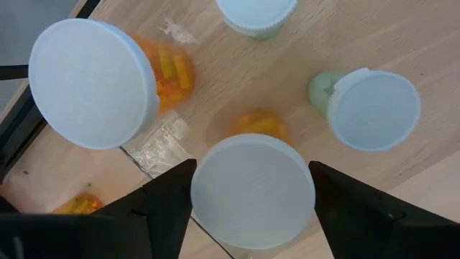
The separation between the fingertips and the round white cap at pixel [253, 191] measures 2.7 cm.
